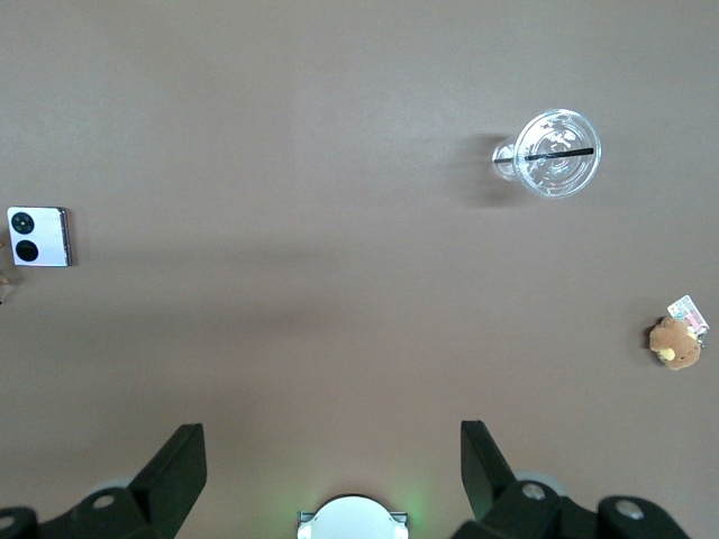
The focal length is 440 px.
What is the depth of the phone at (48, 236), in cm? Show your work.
Actual size: about 8.3 cm
Edges: (9, 236), (70, 236)
Apparent size = 70 - 9 = 61 px
Depth = focal length * actual size / apparent size = 440 * 8.3 / 61 = 59.9 cm
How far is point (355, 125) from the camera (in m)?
0.61
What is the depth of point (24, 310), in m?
0.66
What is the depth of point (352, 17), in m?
0.58
